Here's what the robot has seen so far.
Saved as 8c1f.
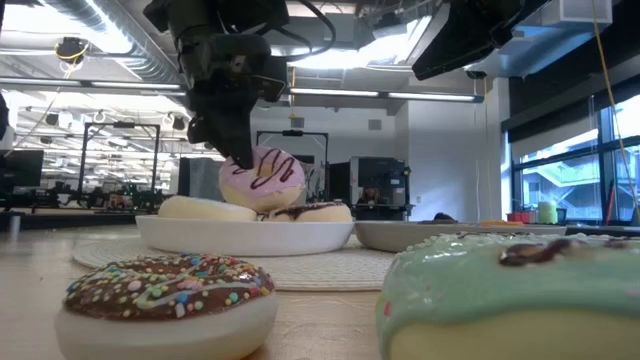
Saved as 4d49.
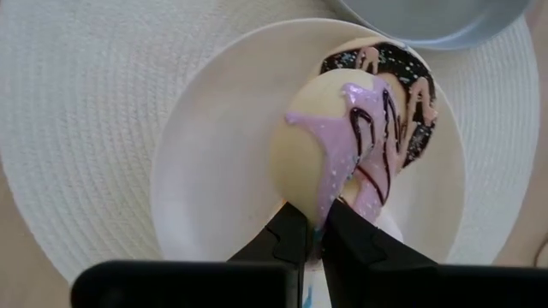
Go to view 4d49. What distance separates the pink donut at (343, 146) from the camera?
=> 89 mm
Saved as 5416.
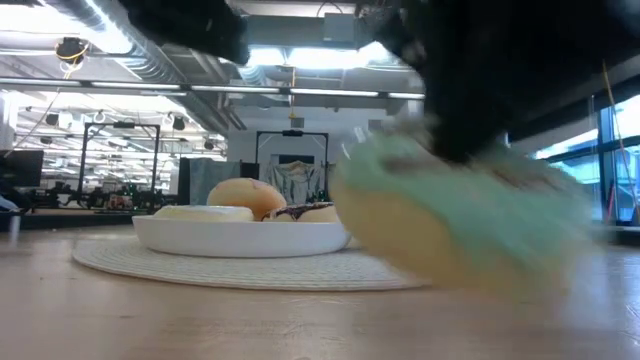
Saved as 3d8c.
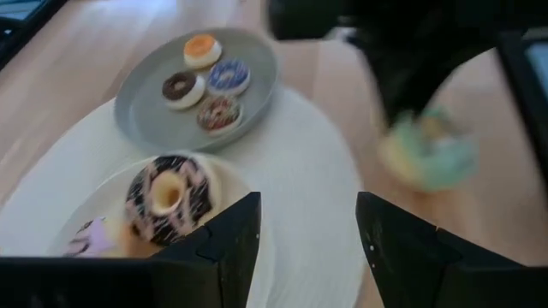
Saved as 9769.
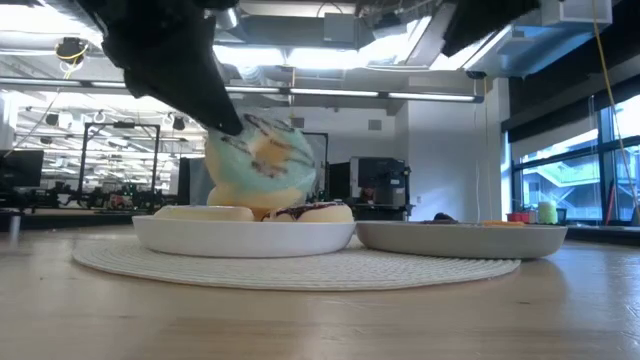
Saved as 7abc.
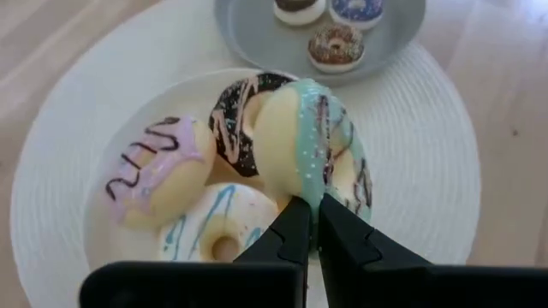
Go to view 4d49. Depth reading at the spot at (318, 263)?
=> 81 mm
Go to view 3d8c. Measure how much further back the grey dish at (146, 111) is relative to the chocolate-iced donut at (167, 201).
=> 97 mm
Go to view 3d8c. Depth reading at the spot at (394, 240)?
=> 69 mm
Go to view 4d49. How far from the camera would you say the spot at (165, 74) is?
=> 162 mm
